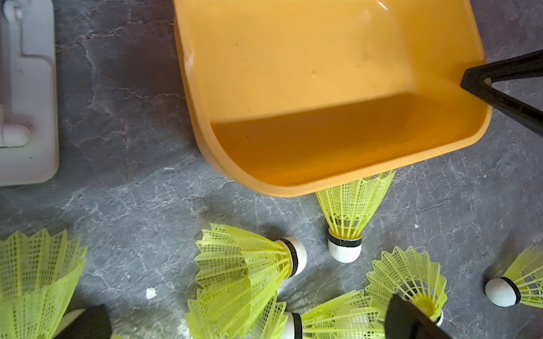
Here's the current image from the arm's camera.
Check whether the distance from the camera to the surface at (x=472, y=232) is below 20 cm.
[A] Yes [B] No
B
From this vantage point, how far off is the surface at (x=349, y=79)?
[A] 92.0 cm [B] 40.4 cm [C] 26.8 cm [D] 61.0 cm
C
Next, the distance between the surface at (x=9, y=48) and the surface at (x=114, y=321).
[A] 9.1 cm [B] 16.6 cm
B
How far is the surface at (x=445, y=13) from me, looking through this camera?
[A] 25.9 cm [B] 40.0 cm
A
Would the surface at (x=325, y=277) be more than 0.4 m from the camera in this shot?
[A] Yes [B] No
B
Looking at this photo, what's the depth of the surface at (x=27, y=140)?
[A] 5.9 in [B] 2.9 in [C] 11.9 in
A
